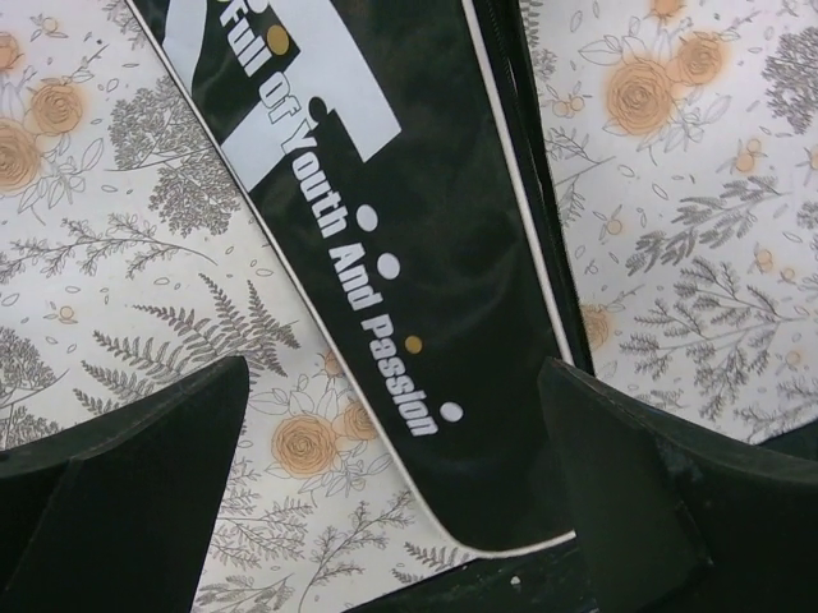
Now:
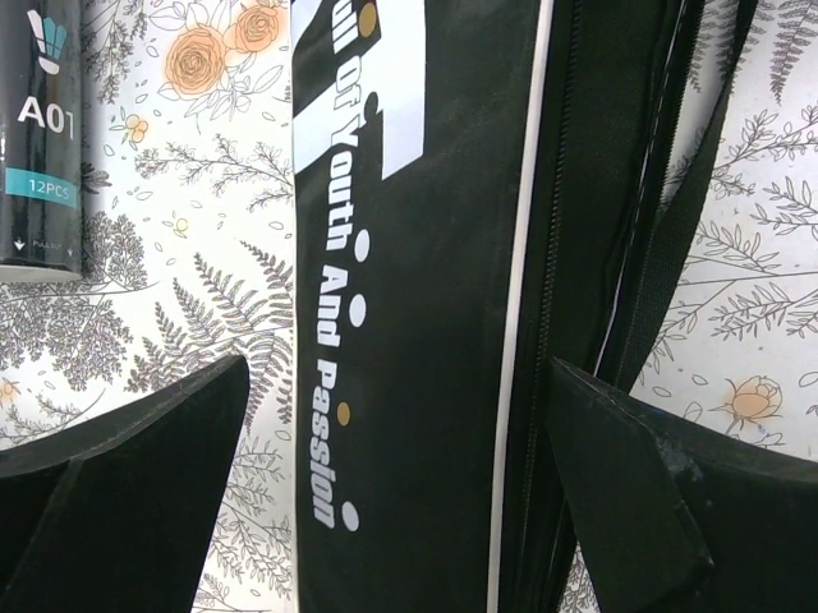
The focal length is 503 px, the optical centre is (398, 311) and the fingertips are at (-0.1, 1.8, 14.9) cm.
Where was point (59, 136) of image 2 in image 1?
out of view
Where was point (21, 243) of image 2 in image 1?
out of view
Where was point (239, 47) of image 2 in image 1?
[47, 131]
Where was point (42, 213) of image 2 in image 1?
out of view
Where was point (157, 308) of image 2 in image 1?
[78, 393]
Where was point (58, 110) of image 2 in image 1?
out of view
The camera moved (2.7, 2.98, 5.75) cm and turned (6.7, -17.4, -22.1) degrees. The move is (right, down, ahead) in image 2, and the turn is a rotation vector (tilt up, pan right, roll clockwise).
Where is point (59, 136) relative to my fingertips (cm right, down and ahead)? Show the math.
Match in image 1: out of view, so can't triangulate
Depth ≈ 26.3 cm
Right of the camera ≈ -18.0 cm
Down from the camera ≈ -9.3 cm
From the fingertips = (right, down, depth) − fingertips = (-18.0, -9.3, 26.3) − (-0.1, 1.8, 14.9) = (-17.9, -11.1, 11.4) cm
Between the fingers? no
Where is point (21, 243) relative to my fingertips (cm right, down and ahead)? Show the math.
Match in image 1: out of view, so can't triangulate
Depth ≈ 24.5 cm
Right of the camera ≈ -18.7 cm
Down from the camera ≈ -3.4 cm
From the fingertips = (right, down, depth) − fingertips = (-18.7, -3.4, 24.5) − (-0.1, 1.8, 14.9) = (-18.6, -5.2, 9.6) cm
Between the fingers? no
